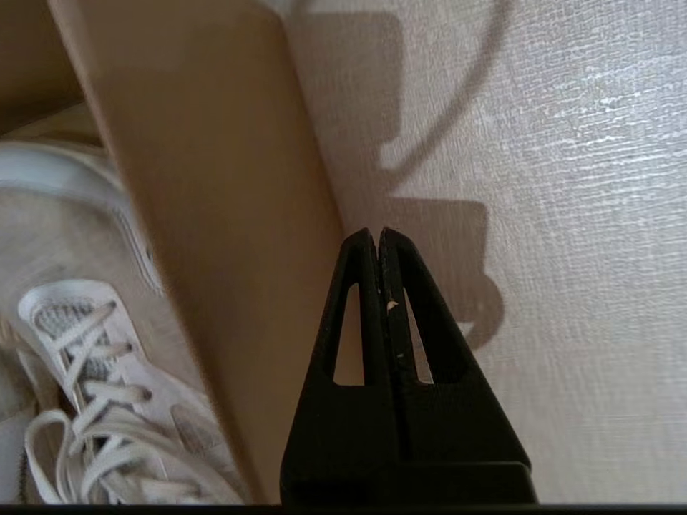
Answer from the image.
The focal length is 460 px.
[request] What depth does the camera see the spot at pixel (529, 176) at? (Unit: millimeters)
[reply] 186 millimeters
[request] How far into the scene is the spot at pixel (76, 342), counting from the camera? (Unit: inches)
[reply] 7.7 inches
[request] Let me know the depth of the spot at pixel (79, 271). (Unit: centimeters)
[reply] 18.8 centimeters
